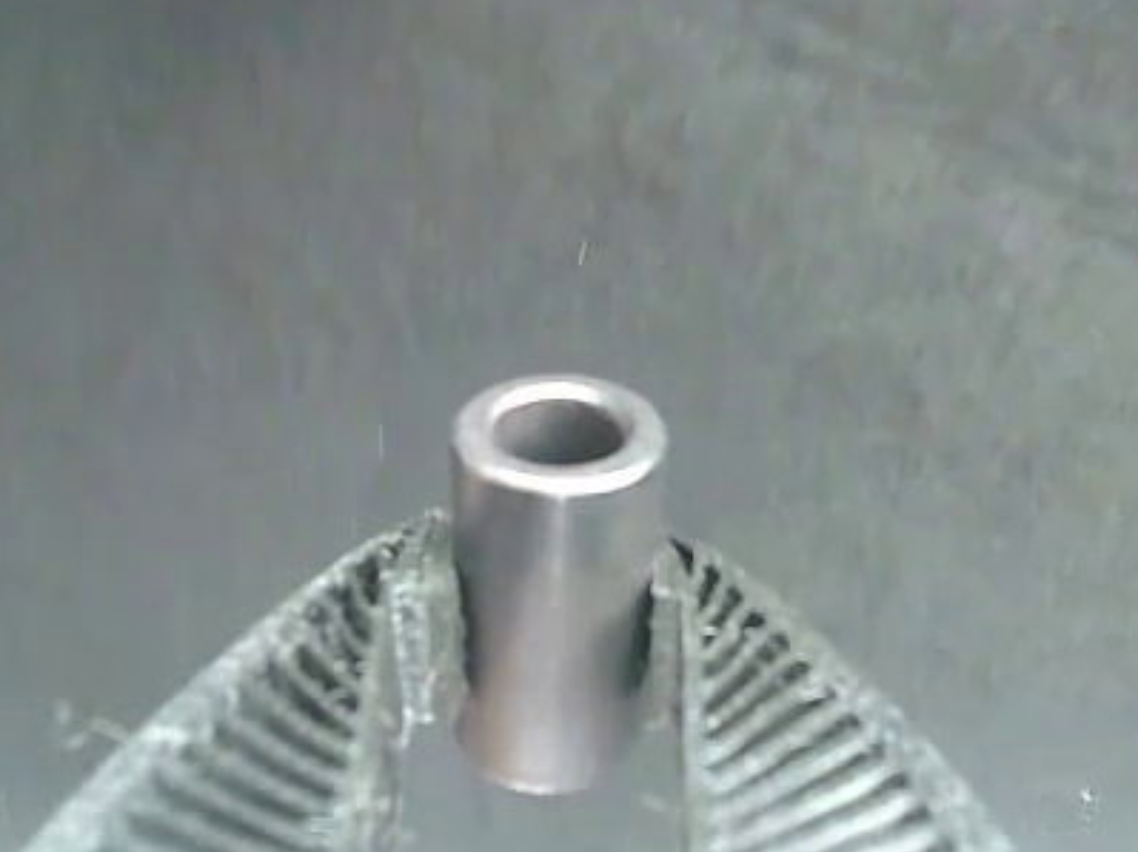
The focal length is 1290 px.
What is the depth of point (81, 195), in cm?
23.6
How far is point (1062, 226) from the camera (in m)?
0.251
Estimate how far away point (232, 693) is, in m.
0.102
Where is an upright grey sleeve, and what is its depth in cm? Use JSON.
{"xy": [560, 522], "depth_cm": 11.5}
